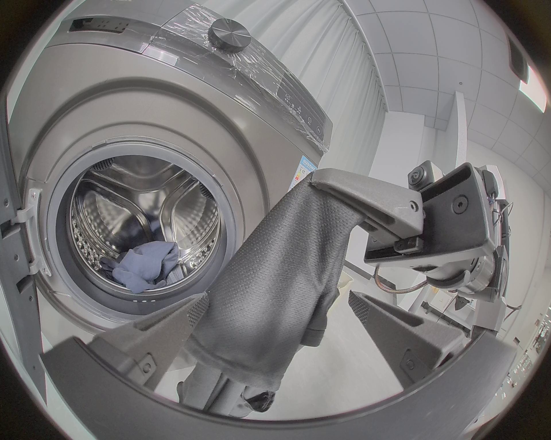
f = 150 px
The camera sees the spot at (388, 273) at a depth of 198cm.
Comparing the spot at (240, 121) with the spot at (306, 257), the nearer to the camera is the spot at (306, 257).
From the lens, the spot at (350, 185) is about 7cm away.
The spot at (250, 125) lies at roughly 20cm from the camera.
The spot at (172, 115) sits 14cm from the camera.
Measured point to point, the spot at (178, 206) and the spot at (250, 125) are 38cm apart.
